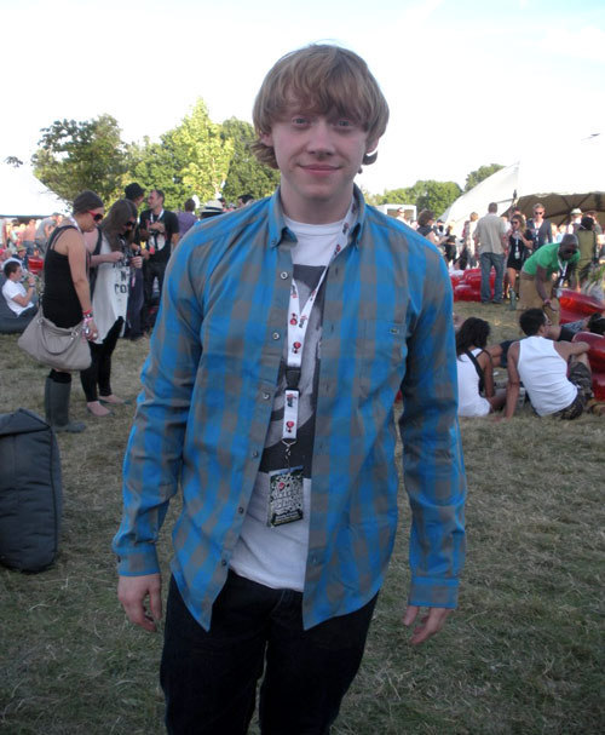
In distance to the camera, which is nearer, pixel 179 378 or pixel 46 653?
pixel 179 378

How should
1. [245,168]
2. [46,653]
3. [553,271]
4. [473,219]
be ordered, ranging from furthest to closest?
[245,168]
[473,219]
[553,271]
[46,653]

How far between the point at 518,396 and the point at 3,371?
6.19m

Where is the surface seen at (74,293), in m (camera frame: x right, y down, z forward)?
(-1.83, -0.59, 5.35)

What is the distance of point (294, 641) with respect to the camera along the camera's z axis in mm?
1519

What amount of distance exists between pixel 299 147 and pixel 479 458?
456 cm

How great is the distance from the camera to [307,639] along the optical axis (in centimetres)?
152

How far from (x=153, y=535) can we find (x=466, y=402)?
5593 mm

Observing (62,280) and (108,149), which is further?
(108,149)

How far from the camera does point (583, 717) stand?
265 cm

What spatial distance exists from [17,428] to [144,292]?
6.85 metres

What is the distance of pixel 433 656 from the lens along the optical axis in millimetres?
2977

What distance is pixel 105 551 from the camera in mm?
3826

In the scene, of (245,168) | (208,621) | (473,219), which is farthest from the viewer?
(245,168)

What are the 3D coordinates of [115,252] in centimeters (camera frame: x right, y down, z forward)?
(-168, -104, 600)

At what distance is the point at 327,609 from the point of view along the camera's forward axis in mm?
1489

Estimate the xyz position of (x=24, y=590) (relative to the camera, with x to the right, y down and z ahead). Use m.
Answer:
(-1.42, 1.14, 3.40)

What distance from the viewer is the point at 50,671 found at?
9.24ft

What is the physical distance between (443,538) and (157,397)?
758 millimetres

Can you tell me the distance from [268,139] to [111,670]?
2351mm

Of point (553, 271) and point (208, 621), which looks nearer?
point (208, 621)

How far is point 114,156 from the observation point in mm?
22734

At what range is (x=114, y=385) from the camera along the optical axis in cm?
764
